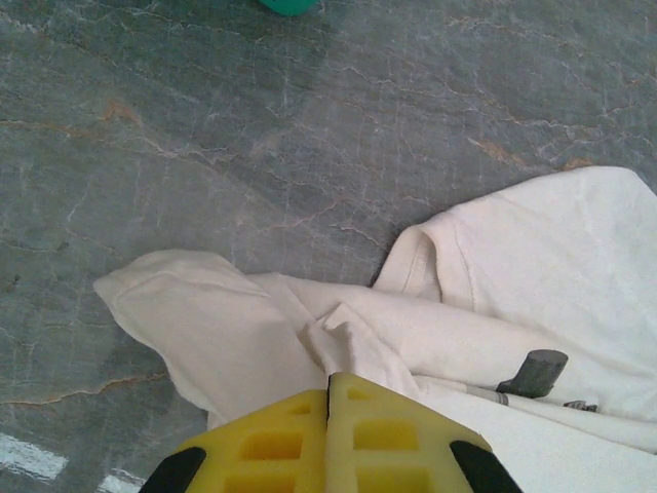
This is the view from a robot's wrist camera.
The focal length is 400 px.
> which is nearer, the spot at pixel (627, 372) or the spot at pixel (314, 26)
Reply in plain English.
The spot at pixel (314, 26) is closer to the camera.
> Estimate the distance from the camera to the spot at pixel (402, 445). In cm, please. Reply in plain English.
Its depth is about 6.9 cm.
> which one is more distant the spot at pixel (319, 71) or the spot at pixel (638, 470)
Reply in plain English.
The spot at pixel (638, 470), by depth.
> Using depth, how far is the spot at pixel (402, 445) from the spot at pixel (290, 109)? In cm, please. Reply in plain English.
I get 20.3 cm.
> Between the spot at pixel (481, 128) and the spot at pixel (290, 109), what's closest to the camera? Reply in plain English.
That would be the spot at pixel (290, 109).
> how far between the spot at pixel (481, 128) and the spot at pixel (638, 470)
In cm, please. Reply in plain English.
~27.9 cm
